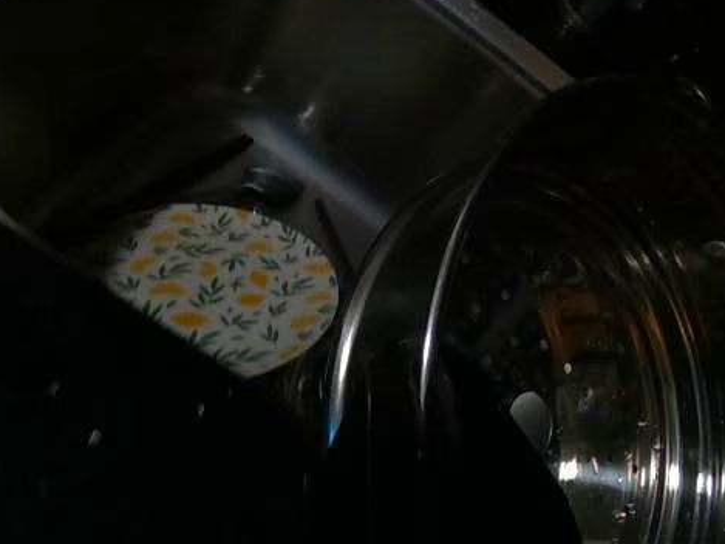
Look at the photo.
How far into the scene is the spot at pixel column 653, row 269, counting from the camera in cm?
19.5 centimetres.
Out of the spot at pixel column 320, row 258 and the spot at pixel column 555, row 439, which one is the farther away?
The spot at pixel column 320, row 258.
Need the farther of the spot at pixel column 22, row 3 and the spot at pixel column 507, row 329 from the camera.
The spot at pixel column 22, row 3.
